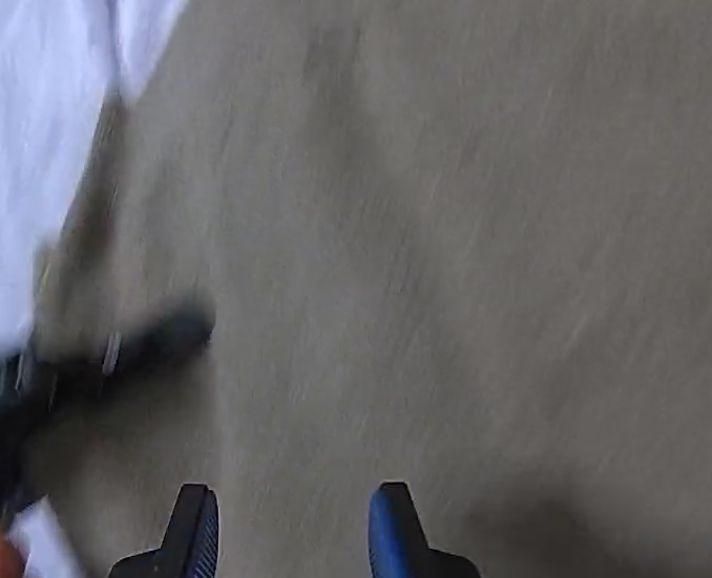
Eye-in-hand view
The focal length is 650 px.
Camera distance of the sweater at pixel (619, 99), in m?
The camera is 0.157 m from the sweater at pixel (619, 99).
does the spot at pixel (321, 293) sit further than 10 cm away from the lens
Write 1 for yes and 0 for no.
1
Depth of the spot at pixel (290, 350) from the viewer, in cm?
About 22.6 cm from the camera.
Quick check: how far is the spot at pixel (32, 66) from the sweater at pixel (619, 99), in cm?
About 42.5 cm, straight-line.
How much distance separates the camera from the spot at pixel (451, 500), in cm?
The spot at pixel (451, 500) sits about 18.1 cm away.
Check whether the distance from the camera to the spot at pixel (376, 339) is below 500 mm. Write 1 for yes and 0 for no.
1
